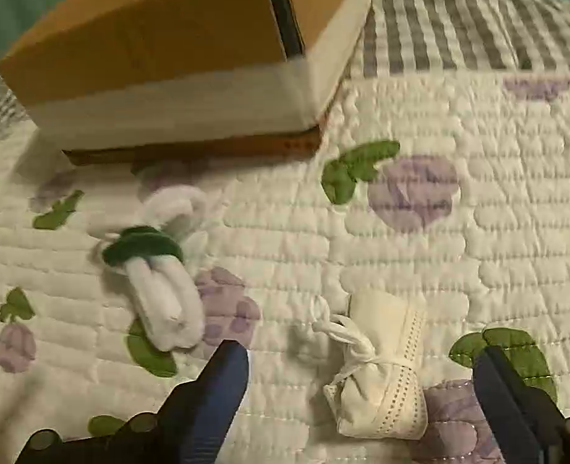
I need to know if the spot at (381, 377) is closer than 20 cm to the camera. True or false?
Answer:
true
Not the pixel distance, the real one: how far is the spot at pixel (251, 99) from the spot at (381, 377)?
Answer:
12.9 cm
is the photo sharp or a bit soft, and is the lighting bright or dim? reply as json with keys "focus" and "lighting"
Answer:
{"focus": "a bit soft", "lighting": "dim"}
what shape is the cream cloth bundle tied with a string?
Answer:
it's roughly rectangular, like a small flattened roll.
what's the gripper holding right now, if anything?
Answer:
nothing, it's open
